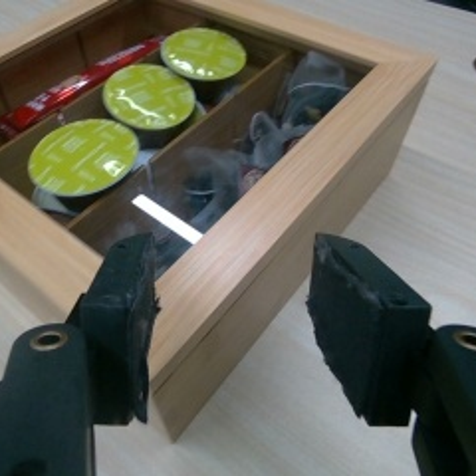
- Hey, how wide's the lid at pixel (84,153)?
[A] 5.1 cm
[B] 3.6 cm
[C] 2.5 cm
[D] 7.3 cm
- [A] 5.1 cm
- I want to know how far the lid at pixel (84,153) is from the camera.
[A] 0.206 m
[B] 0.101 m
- [A] 0.206 m
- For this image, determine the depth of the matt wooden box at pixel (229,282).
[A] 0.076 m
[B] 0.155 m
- [B] 0.155 m
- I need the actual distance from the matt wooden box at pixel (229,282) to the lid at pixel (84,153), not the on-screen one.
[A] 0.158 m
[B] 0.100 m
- [B] 0.100 m
